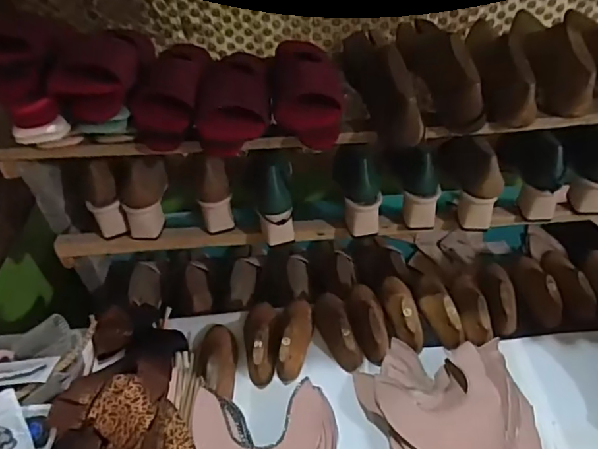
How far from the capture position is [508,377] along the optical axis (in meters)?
0.703

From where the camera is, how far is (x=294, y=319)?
2.567ft

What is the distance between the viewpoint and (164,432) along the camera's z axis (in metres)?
0.657

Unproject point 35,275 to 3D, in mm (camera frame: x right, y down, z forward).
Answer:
(-597, 116, 1160)

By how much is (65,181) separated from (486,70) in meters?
0.682

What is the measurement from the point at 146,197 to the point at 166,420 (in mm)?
320

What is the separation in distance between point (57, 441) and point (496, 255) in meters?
0.887

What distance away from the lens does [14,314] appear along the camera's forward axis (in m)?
1.061

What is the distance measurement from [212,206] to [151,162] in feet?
0.386

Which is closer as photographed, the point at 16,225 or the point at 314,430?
the point at 314,430

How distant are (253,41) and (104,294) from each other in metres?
0.570

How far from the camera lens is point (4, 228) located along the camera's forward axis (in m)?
1.011

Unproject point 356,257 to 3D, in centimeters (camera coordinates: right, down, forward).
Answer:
(12.6, 7.2, 112.3)

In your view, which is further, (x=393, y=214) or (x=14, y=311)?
(x=14, y=311)

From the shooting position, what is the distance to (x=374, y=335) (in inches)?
29.87

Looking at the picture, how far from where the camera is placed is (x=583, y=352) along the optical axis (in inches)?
30.36

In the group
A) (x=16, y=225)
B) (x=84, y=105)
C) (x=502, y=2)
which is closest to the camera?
(x=84, y=105)

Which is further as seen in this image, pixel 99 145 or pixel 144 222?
pixel 144 222

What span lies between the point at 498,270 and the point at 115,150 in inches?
24.82

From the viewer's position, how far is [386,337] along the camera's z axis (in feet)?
2.546

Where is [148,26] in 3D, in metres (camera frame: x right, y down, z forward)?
(-0.266, -0.348, 0.902)

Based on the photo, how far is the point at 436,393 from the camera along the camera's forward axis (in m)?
0.678

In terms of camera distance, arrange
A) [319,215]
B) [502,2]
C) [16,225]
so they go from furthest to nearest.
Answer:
[319,215], [16,225], [502,2]
